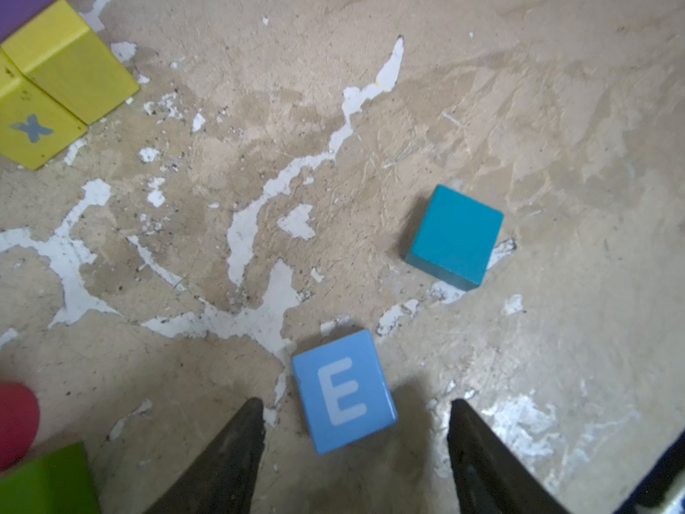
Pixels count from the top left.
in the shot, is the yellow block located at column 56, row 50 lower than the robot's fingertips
No
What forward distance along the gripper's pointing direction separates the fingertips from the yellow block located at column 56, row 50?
Roughly 7.4 centimeters
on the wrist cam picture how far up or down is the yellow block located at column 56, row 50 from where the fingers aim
Up 10.3 centimeters
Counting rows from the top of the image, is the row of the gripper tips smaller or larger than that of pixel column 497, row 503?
Smaller
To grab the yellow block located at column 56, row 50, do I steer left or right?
Left
